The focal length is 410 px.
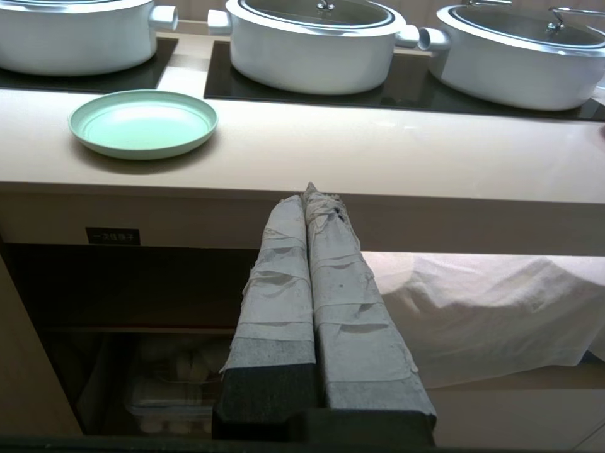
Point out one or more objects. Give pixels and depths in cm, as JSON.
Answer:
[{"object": "mint-green dish", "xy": [144, 122], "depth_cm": 58.4}, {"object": "white cloth", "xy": [509, 308], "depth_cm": 83.9}]

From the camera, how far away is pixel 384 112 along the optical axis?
2.372 feet

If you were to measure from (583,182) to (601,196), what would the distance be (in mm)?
36

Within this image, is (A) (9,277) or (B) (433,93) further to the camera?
(B) (433,93)

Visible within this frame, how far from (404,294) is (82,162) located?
0.593 m

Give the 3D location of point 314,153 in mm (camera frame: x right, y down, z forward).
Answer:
(16, -102, 574)

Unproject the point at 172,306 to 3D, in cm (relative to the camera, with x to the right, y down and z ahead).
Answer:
(-27.5, 16.8, 84.2)

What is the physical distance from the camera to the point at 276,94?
0.727m

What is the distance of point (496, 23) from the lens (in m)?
0.907

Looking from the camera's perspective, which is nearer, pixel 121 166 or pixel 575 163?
pixel 121 166

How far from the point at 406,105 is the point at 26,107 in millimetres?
630

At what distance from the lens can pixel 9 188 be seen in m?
0.440

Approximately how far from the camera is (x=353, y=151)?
0.595m

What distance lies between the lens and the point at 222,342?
3.350ft

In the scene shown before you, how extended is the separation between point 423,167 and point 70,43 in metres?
0.593

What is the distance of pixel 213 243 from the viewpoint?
537 mm

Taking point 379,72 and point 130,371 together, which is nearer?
point 379,72

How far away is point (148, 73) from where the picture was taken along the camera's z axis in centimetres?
73.0
